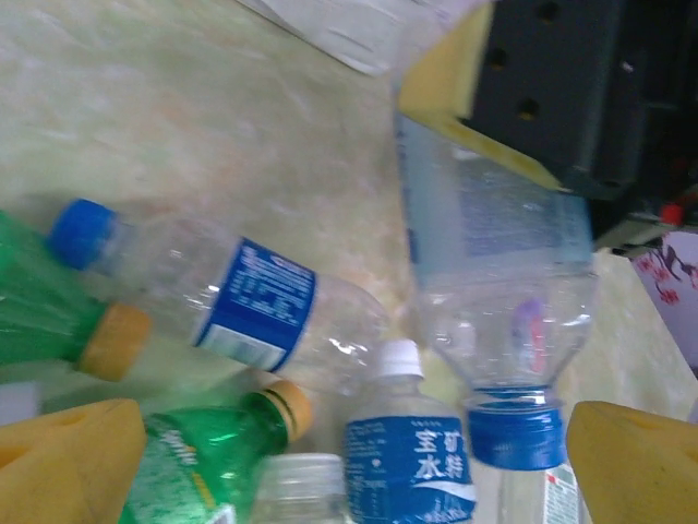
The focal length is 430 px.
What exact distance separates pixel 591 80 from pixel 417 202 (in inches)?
2.53

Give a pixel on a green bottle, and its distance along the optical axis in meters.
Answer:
[196,459], 0.154 meters

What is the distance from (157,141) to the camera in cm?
25.1

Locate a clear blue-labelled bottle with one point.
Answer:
[496,273]

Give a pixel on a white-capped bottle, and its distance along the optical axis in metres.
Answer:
(409, 448), 0.200 metres

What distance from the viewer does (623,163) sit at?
0.366ft

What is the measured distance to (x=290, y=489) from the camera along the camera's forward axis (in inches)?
7.74

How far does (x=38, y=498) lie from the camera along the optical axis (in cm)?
6.5

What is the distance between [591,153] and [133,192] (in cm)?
21.8

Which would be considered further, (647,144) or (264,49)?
(264,49)

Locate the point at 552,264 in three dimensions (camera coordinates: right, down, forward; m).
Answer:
(0.070, 0.001, 0.147)

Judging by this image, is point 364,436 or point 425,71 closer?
point 425,71

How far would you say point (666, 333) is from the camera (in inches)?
20.44

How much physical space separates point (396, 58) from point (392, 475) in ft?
1.083

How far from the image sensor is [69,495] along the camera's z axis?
73mm

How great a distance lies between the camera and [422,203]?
0.508 ft

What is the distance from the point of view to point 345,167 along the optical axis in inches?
12.87

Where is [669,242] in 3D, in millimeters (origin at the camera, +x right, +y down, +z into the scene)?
(422, -25, 560)

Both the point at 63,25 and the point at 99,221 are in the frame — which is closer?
the point at 99,221

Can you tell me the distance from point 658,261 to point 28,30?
27.42 inches
